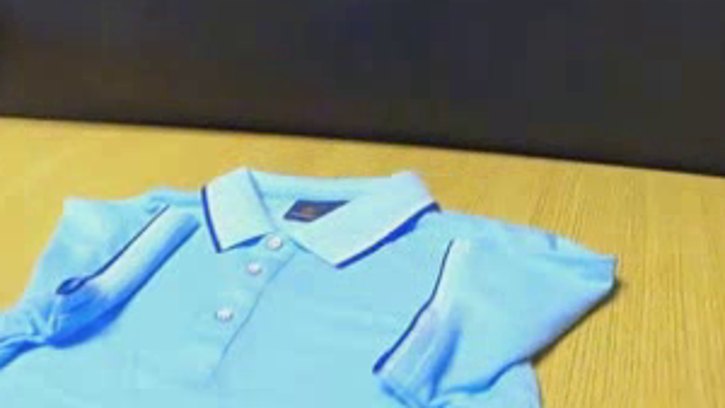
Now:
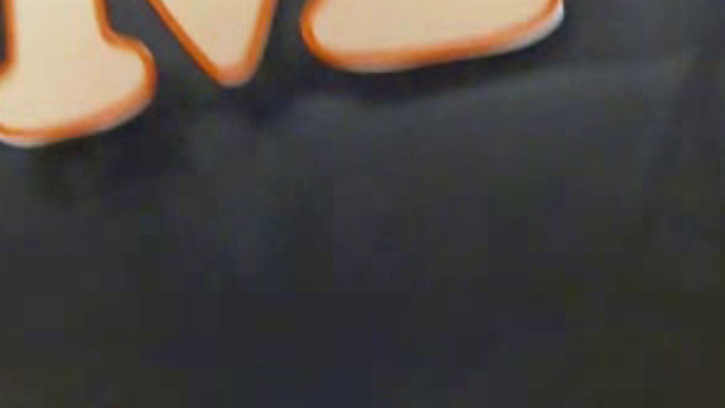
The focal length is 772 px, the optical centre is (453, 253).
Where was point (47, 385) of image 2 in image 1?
[187, 12]
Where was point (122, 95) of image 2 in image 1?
out of view
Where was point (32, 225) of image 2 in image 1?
out of view
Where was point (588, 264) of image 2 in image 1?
out of view
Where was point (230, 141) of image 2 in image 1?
out of view
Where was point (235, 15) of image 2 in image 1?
out of view
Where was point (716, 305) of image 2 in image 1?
out of view
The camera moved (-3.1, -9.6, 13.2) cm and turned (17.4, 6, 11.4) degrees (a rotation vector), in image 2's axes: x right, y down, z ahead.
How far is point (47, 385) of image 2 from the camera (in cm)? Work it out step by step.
Match in image 1: (187, 12)
Lens distortion: too large to triangulate
Depth: about 47.7 cm
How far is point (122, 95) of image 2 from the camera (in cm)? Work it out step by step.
Match in image 1: out of view, so can't triangulate
Depth: about 41.7 cm
